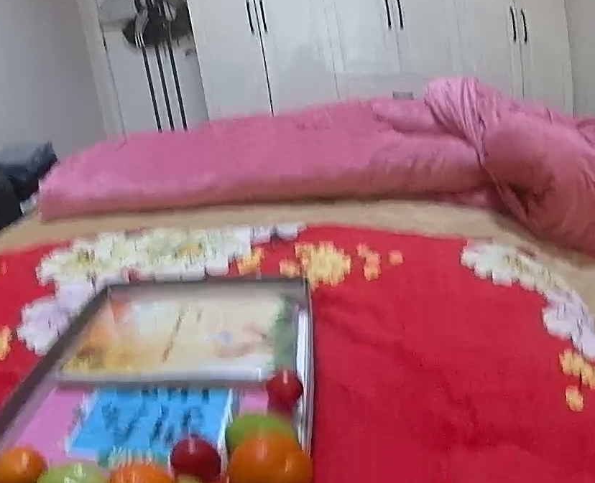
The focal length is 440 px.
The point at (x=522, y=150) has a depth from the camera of 23.3 in.
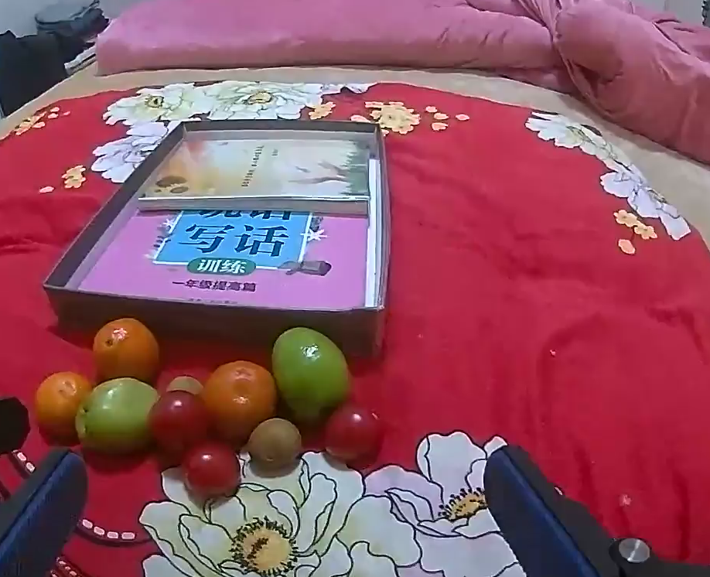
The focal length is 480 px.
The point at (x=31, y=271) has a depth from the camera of 13.2 in.
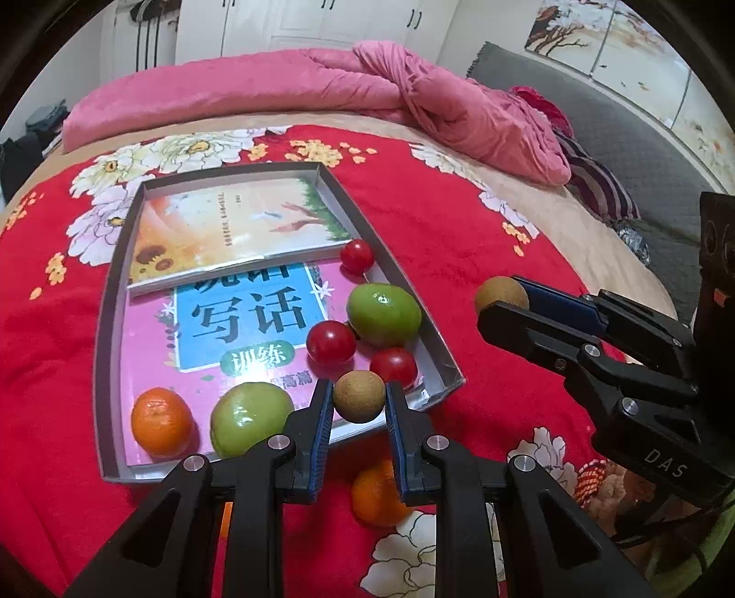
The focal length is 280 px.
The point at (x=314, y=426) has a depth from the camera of 3.3 in.
